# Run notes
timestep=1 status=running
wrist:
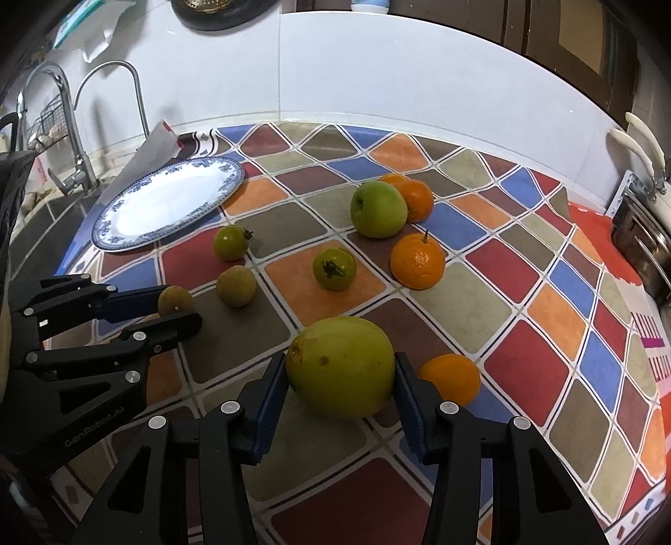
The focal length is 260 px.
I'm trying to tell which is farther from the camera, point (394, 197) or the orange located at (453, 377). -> Point (394, 197).
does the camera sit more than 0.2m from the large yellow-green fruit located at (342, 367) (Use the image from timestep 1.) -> Nope.
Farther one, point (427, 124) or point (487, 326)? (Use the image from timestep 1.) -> Point (427, 124).
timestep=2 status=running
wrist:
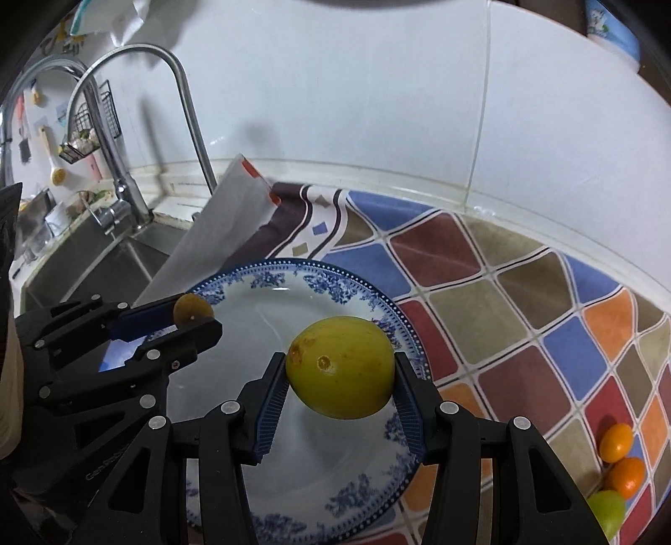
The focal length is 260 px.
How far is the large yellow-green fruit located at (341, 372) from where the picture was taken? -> About 0.097m.
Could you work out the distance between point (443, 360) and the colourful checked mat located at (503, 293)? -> About 0.094m.
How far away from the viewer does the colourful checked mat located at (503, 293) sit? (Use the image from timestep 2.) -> About 0.199m.
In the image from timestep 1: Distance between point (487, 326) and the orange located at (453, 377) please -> About 0.075m.
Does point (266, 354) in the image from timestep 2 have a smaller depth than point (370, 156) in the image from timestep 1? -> Yep.
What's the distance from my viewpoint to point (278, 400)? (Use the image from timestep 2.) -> About 0.094m.
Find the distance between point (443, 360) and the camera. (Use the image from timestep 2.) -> About 0.165m.
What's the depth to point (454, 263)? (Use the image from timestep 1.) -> About 0.211m.
